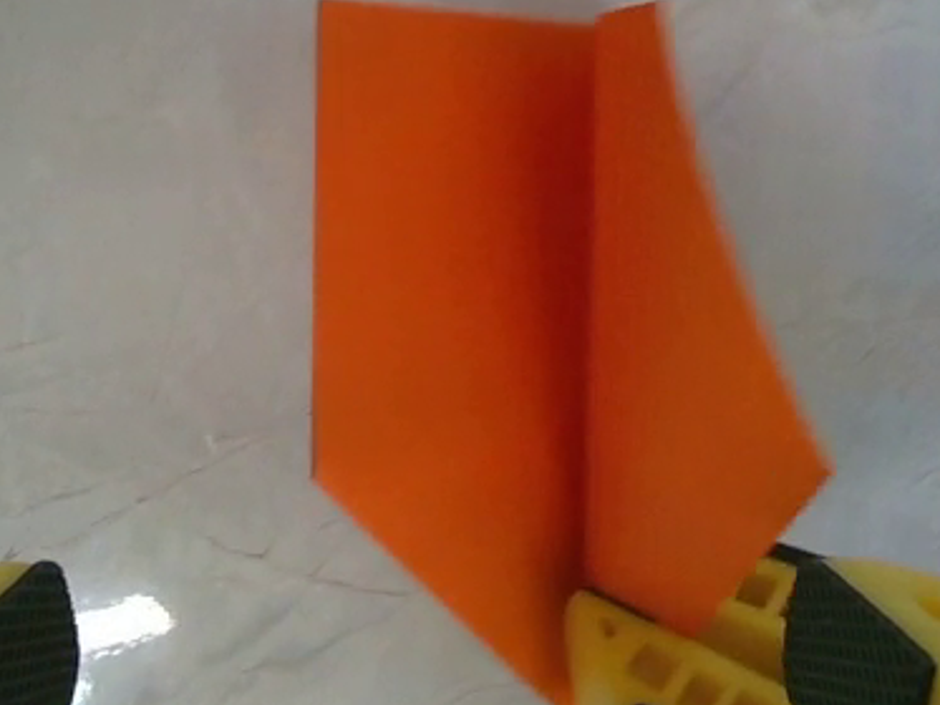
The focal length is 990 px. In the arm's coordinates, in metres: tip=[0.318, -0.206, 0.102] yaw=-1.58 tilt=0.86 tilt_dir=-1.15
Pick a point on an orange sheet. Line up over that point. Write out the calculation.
Orange sheet: at (553, 404)
Where the gripper would land: (26, 420)
Offset right in the image ≈ 0.126 m
Offset up in the image ≈ -0.024 m
Image right, in the arm's axes = (cos(yaw), sin(yaw)) = (cos(-1.58), sin(-1.58)) = (-0.009, -1.000)
Image up, in the arm's axes = (-sin(yaw), cos(yaw)) = (1.000, -0.009)
Move = offset right × image right + offset up × image up = 0.126 × (-0.009, -1.000) + (-0.024) × (1.000, -0.009) = (-0.025, -0.126) m
New position = tip + move = (0.318, -0.206) + (-0.025, -0.126) = (0.293, -0.332) m
Distance to move = √((-0.025)² + (-0.126)²) = 0.128 m
Already lined up (within 0.02 m)? 0.128 ≥ 0.02, so no
